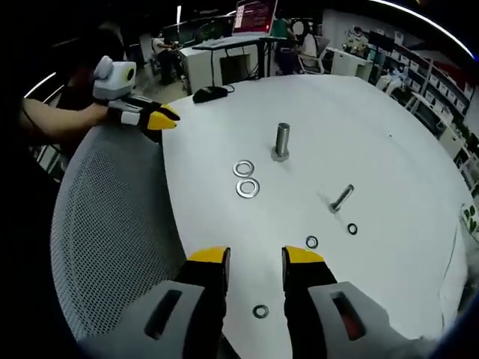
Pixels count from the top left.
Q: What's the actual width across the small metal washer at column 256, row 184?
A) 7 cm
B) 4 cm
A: B) 4 cm
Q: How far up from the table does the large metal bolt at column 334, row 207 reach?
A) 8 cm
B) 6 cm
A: B) 6 cm
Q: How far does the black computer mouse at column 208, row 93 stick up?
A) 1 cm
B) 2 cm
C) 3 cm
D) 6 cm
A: C) 3 cm
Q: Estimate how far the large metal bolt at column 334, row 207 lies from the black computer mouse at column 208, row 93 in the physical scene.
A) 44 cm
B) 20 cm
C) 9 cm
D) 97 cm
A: A) 44 cm
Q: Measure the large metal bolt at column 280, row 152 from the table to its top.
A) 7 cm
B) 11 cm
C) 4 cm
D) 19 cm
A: A) 7 cm
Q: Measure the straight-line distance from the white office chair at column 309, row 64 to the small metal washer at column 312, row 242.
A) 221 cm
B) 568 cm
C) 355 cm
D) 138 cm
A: A) 221 cm
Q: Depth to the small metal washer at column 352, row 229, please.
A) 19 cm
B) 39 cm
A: A) 19 cm
